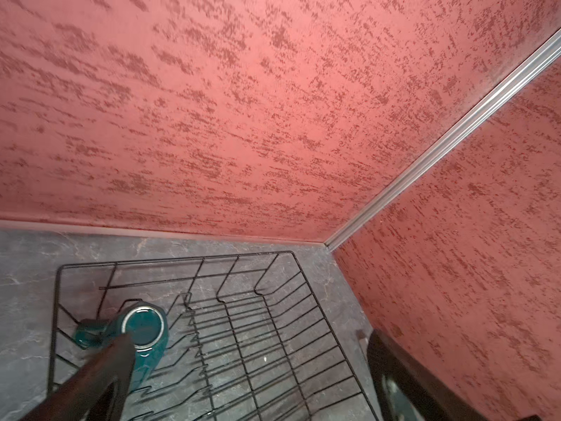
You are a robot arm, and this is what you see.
Input: Which gripper side, right or left, should face away from the teal mug @ (144, 327) for a sideways push, as the camera sees it?
Output: right
Input: If the gripper and the teal mug @ (144, 327) were listed in the camera's left-to-right order, would the teal mug @ (144, 327) come last?
Output: no
